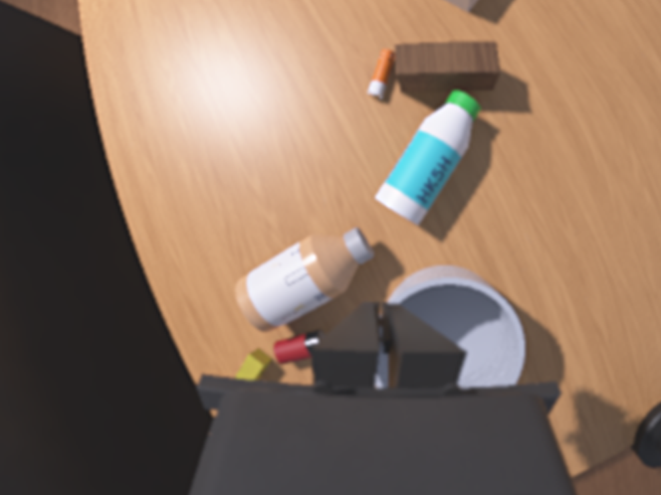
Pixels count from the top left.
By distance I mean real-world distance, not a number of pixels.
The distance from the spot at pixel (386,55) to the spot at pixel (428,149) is 11cm.
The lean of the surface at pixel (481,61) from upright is 88 deg.
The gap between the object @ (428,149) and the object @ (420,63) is 1cm.
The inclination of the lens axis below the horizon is 74 deg.
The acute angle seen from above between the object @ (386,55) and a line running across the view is 73 deg.
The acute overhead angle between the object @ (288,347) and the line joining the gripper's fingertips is 21 deg.
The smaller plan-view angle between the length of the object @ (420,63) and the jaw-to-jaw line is 3 deg.
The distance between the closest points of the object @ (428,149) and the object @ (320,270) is 3cm.
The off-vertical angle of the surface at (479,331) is 90 deg.
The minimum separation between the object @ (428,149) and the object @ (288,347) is 14cm.
